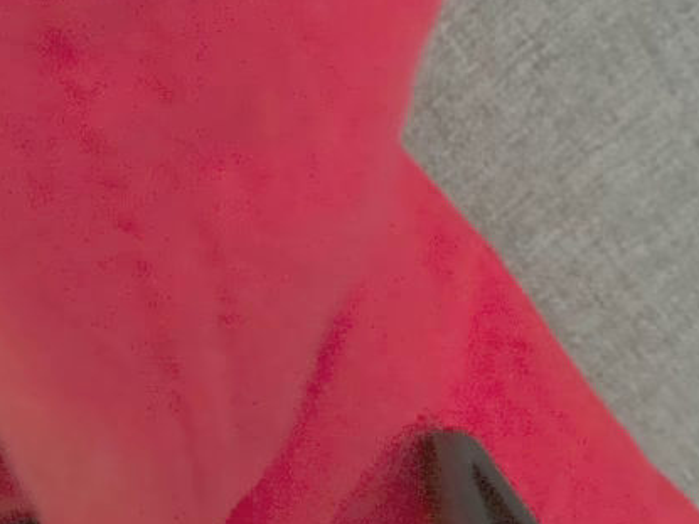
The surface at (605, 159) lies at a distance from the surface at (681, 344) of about 0.03 metres.
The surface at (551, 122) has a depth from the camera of 0.14 metres.
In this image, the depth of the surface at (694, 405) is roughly 0.15 metres.
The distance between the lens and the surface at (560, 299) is 0.14 metres.
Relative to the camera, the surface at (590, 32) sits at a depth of 0.14 metres.
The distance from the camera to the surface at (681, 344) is 0.15 metres.
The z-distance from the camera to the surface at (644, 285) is 0.15 metres.
